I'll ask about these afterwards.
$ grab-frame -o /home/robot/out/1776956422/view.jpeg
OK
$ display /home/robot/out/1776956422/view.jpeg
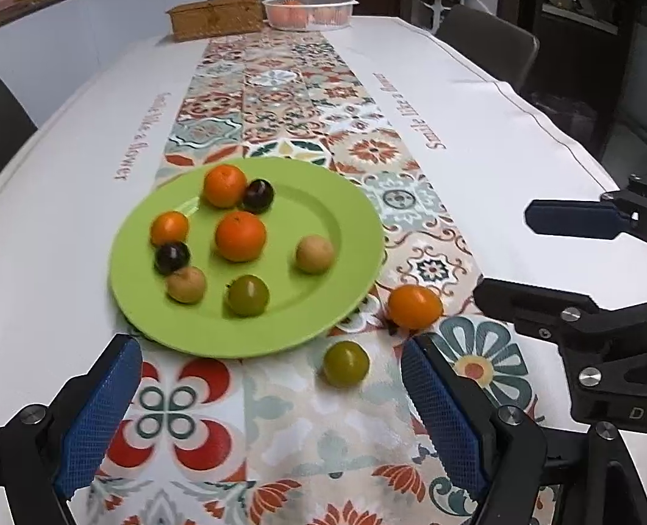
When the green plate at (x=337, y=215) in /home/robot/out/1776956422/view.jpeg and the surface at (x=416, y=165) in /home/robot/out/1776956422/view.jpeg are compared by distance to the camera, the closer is the green plate at (x=337, y=215) in /home/robot/out/1776956422/view.jpeg.
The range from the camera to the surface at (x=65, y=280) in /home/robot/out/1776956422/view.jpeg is 0.27 metres.
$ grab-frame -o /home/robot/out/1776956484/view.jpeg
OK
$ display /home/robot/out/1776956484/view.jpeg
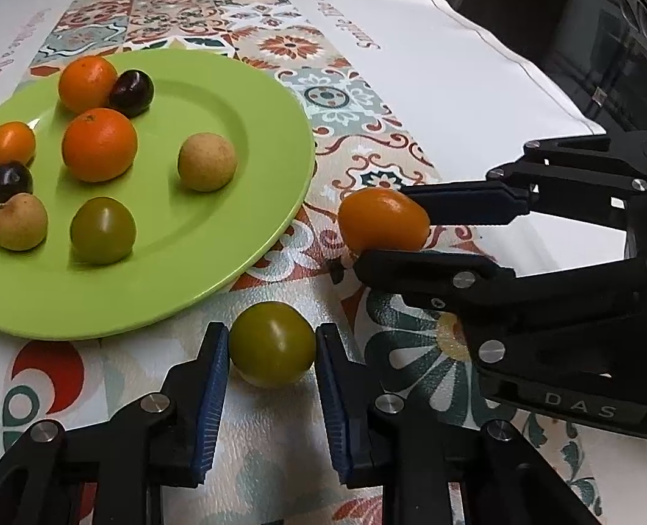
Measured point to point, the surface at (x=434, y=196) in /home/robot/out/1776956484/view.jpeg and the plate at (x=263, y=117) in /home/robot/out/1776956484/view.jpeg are 0.10 metres apart.
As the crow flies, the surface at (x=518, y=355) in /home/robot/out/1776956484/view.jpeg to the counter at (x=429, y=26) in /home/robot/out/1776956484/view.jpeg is 0.46 metres.
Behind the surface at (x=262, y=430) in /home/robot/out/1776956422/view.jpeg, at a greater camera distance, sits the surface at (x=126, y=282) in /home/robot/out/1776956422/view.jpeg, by 0.05 metres.
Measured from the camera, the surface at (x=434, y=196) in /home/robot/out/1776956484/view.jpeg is 0.15 metres away.
